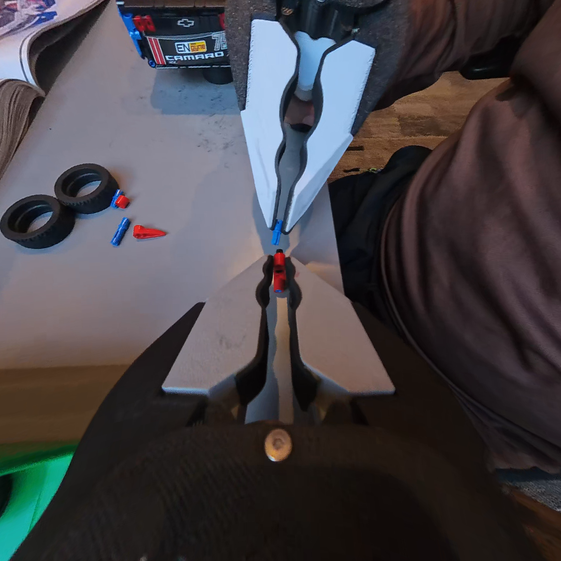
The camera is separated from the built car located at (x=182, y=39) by 20.9 centimeters.
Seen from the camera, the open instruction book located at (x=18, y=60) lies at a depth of 23.2 centimeters.
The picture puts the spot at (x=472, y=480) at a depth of 4.8 centimeters.
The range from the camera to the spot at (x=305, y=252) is 18.3 centimeters.
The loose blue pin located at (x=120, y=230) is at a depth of 18.3 centimeters.
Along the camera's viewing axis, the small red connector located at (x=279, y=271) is 15.3 centimeters out.
